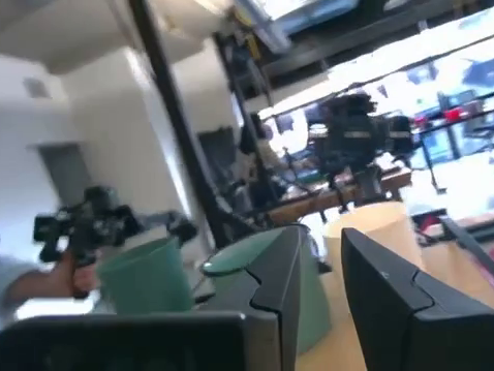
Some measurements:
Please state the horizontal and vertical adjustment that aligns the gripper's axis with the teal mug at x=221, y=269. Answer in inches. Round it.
Left 3 inches and down 5 inches.
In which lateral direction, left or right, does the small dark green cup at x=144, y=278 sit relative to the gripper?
Left.
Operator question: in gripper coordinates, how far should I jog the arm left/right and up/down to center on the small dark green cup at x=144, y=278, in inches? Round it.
Left 6 inches and down 6 inches.
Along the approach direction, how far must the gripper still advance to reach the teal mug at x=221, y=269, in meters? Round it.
0.17 meters.
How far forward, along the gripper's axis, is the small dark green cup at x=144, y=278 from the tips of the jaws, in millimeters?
182 millimeters.
